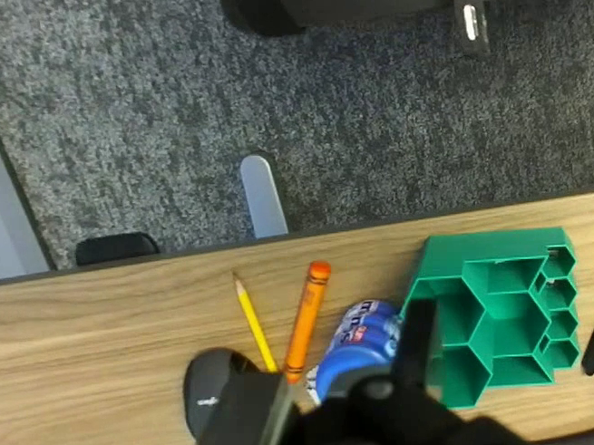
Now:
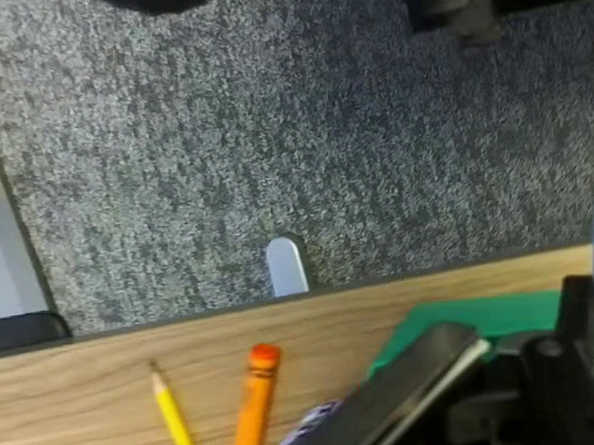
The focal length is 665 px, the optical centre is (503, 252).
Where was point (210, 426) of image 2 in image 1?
[276, 317]
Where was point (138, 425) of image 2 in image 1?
[220, 316]
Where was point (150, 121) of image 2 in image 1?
[124, 40]
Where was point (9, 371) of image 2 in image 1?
[123, 277]
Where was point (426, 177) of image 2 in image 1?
[389, 104]
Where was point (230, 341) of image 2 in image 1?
[294, 258]
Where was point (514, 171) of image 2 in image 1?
[468, 103]
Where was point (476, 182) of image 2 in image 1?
[434, 111]
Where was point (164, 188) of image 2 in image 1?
[139, 104]
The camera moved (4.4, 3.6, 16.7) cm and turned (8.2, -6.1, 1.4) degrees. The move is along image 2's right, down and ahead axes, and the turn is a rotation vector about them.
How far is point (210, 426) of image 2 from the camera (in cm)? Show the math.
In image 1: (276, 317)
Lens distortion: small
Without the rotation = (276, 317) rotated by (-8.2, 6.1, -1.4) degrees = (351, 416)
Disparity in x = 351 - 210 = 141 px
Pixels from centre = 351 - 503 = -152 px
Depth = (focal length × move right - pixels from centre × move ahead) / disparity = (665 × 4.4 - (-152) × 16.7) / 141 = (2926 - (-2538.4)) / 141 = 5464.4 / 141 = 38.8 cm
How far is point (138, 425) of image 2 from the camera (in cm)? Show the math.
In image 1: (220, 316)
Lens distortion: small
Without the rotation = (220, 316) rotated by (-8.2, 6.1, -1.4) degrees = (297, 416)
Disparity in x = 297 - 138 = 159 px
Pixels from centre = 297 - 503 = -206 px
Depth = (focal length × move right - pixels from centre × move ahead) / disparity = (665 × 4.4 - (-206) × 16.7) / 159 = (2926 - (-3440.2)) / 159 = 6366.2 / 159 = 40.0 cm
